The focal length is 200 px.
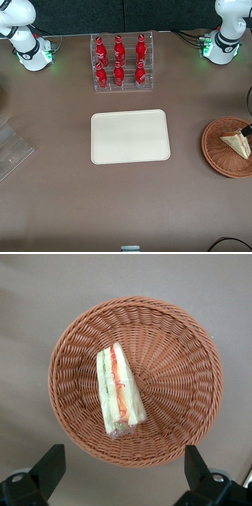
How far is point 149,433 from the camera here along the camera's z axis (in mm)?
397

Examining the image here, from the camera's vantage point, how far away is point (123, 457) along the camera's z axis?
373 mm

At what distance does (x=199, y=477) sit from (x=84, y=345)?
30.8 centimetres

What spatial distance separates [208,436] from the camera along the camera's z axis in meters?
0.400

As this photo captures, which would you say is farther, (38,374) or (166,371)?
(38,374)

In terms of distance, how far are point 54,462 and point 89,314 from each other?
248 millimetres

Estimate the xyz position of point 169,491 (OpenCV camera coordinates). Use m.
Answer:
(0.095, 0.243, 0.433)

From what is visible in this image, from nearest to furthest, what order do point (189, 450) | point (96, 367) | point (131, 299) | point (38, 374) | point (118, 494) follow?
point (189, 450)
point (131, 299)
point (96, 367)
point (38, 374)
point (118, 494)

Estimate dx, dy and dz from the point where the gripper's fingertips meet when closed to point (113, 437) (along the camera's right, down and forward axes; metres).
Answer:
(-0.017, 0.024, 0.116)

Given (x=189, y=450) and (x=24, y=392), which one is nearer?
(x=189, y=450)

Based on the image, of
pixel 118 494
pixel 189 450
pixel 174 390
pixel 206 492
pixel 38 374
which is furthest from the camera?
pixel 118 494

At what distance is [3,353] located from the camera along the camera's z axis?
0.412 m

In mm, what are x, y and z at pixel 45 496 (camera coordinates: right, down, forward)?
(-47, 69, 123)

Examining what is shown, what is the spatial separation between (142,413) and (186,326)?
0.494 ft

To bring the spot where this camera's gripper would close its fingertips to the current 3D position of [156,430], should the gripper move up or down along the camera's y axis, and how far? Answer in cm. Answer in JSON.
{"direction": "down", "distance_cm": 4.4}

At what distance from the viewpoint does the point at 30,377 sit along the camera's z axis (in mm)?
416

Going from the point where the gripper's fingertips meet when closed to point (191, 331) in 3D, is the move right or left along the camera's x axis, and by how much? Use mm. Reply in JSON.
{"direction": "right", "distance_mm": 103}

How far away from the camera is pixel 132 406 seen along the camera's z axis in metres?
0.287

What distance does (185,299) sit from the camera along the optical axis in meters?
0.356

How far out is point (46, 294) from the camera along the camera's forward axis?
15.04 inches

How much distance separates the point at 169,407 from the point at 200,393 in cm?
6.4

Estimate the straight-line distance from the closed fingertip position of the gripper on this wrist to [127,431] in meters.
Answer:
0.125

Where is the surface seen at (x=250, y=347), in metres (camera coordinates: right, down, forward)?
(0.230, -0.060, 0.359)

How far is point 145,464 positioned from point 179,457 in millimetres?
94

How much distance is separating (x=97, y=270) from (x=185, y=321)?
186 millimetres

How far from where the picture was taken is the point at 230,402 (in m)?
0.382

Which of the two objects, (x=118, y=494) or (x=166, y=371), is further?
(x=118, y=494)
